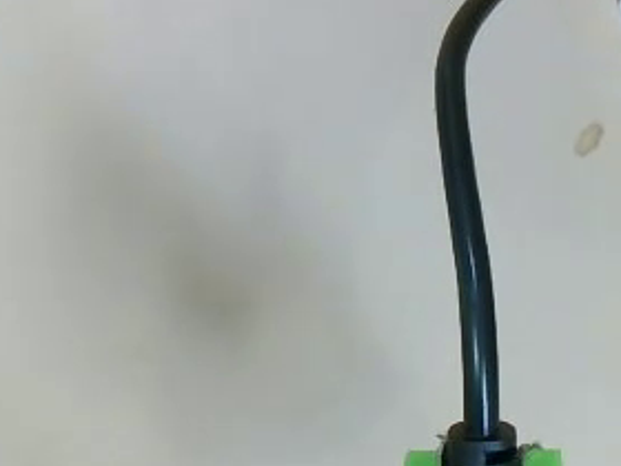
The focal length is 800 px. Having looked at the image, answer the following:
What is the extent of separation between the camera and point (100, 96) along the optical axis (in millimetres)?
283

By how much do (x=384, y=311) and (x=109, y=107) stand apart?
0.13m

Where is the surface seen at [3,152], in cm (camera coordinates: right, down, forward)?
(-11.2, -3.0, 27.8)

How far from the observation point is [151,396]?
0.976 ft

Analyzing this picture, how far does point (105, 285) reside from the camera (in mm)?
290

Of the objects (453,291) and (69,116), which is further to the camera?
(453,291)

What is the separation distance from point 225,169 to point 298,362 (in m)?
0.08

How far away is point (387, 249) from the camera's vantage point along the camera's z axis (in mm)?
309

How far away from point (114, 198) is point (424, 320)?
129 mm

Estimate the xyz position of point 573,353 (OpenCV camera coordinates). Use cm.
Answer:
(11.2, 5.2, 33.0)

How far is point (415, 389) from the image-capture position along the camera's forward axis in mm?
318

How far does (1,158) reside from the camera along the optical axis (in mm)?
278

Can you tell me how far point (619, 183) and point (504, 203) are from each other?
5.5 centimetres

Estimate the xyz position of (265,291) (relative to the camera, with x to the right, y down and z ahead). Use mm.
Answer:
(-17, 22, 302)

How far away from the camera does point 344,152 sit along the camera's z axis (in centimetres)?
30.2

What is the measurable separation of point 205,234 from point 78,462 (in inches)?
3.96

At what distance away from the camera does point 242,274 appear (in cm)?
30.0

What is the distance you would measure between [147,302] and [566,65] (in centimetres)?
19.1

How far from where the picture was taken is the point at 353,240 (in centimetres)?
30.6
